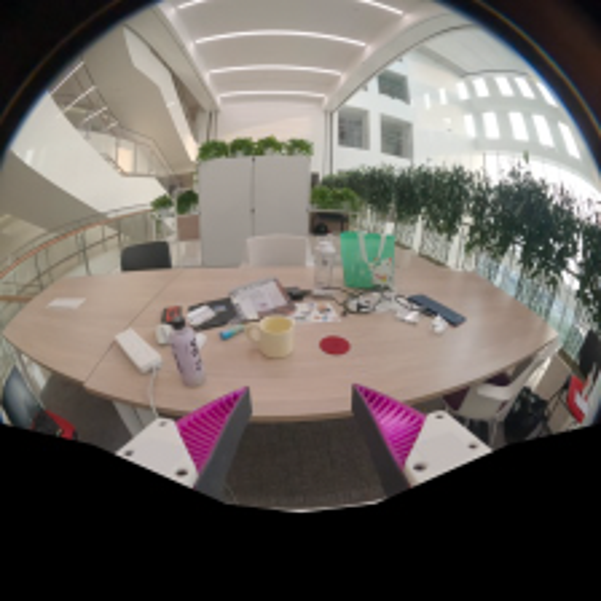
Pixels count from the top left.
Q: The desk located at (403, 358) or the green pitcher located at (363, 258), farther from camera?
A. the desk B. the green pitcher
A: B
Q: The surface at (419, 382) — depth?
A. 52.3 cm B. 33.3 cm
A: A
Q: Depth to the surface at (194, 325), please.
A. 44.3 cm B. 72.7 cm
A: B
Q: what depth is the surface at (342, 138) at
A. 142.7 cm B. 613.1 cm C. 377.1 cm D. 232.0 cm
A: B
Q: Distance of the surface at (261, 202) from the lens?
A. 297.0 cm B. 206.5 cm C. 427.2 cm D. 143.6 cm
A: A
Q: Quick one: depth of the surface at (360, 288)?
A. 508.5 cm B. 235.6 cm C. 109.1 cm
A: C
